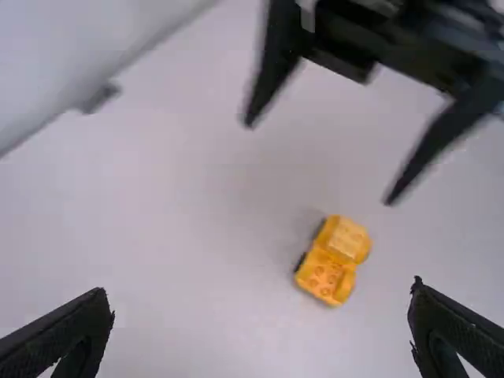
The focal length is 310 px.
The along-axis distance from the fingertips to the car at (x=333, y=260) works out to 0.197 meters.
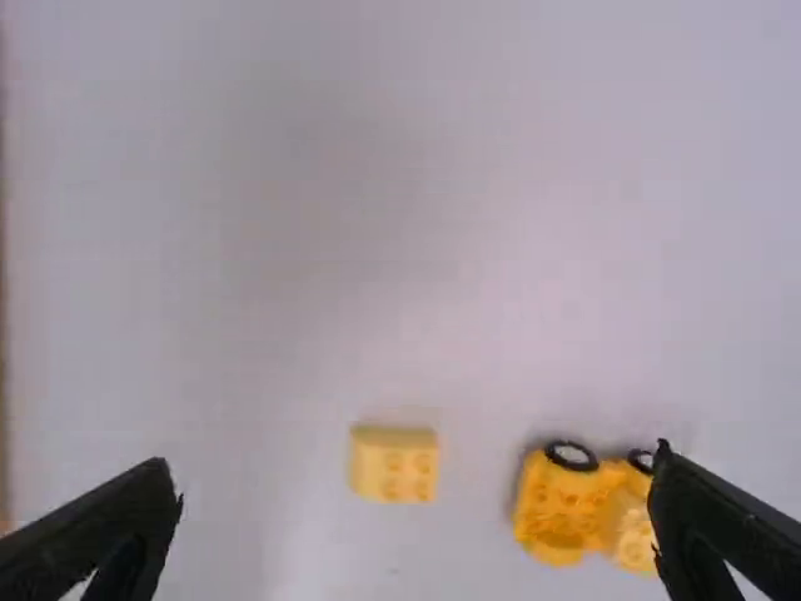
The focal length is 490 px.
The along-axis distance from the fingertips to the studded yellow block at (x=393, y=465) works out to 0.122 meters.
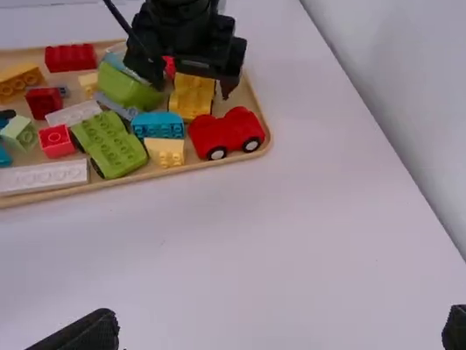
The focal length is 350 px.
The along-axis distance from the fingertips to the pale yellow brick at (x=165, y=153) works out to 0.329 meters.
